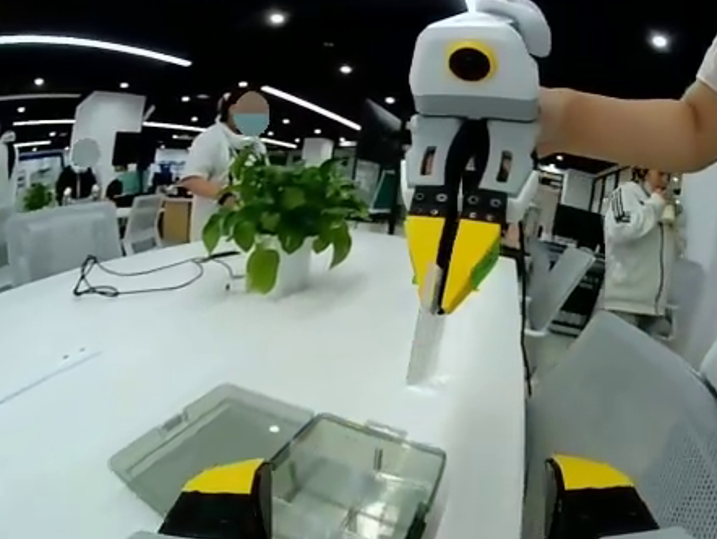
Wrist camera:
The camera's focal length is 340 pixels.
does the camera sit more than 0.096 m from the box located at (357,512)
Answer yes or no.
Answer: yes
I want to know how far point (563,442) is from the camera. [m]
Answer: 0.257 m
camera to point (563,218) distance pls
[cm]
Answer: 299.7 cm
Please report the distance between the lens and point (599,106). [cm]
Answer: 22.9 cm
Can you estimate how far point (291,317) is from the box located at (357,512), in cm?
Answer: 42.2 cm
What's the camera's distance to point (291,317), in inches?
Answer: 24.0 in
